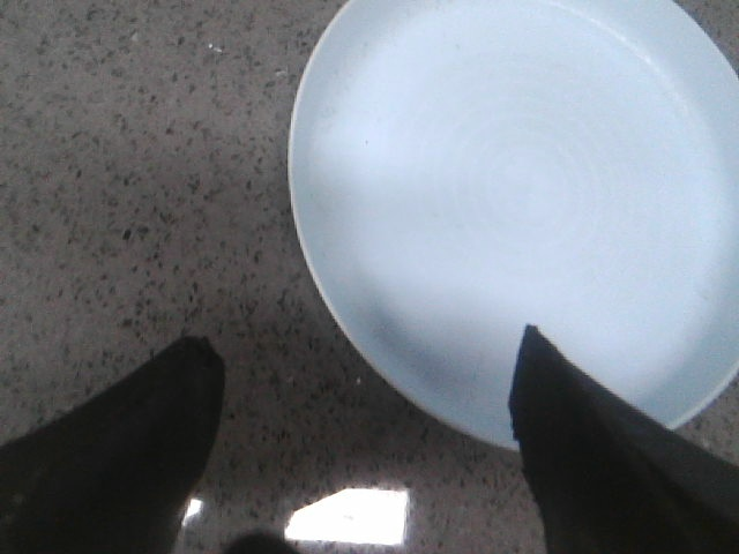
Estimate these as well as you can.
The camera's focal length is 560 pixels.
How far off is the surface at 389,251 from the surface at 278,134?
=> 6.0 cm
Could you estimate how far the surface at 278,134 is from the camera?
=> 21.3 cm
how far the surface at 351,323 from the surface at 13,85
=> 14.3 cm
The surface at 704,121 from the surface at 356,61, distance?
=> 15.5 cm
